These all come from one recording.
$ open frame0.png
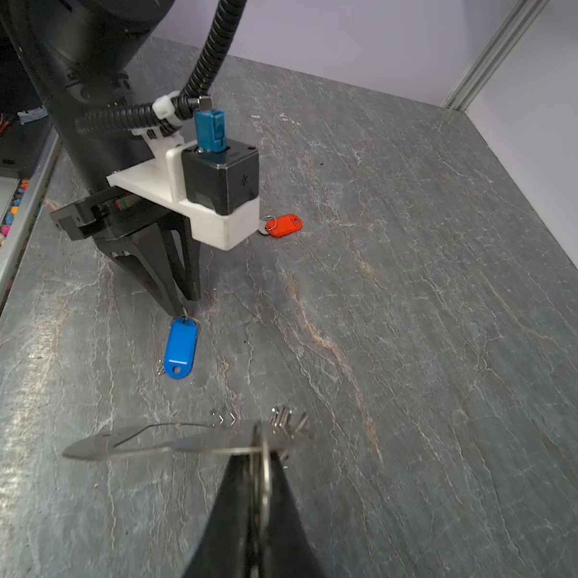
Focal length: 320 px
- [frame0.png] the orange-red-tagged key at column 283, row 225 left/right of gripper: right
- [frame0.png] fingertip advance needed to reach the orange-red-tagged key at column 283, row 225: 291mm
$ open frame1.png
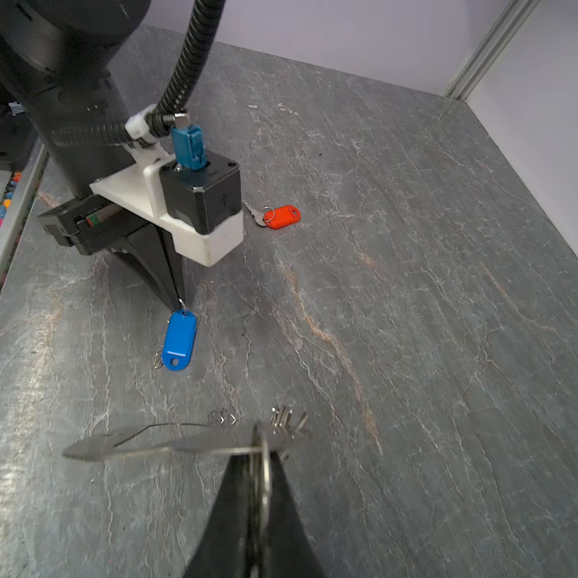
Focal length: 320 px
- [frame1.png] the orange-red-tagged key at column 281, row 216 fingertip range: 293mm
